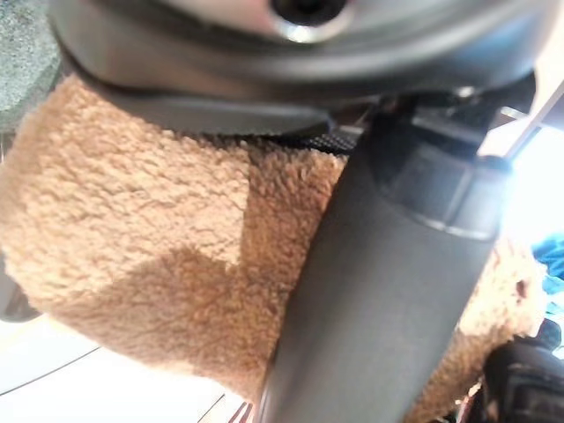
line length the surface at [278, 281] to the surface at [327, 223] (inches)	1
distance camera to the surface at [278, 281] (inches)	3
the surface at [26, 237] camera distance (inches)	3
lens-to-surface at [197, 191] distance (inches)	3
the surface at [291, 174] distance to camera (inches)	3
